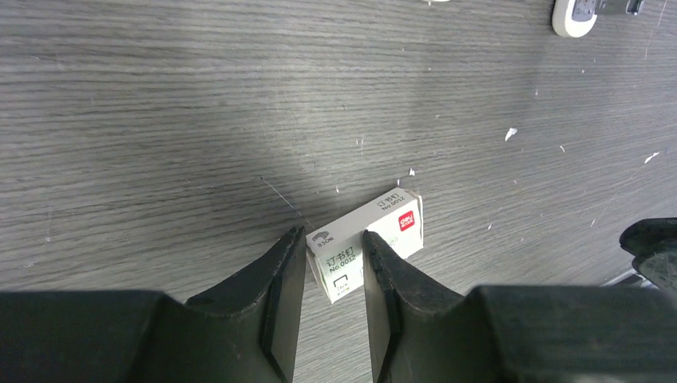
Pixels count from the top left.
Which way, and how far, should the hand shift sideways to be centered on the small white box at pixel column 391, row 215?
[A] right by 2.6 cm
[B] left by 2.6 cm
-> [A]
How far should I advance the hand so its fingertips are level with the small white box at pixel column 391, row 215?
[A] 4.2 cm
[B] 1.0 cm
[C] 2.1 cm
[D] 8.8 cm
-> [B]
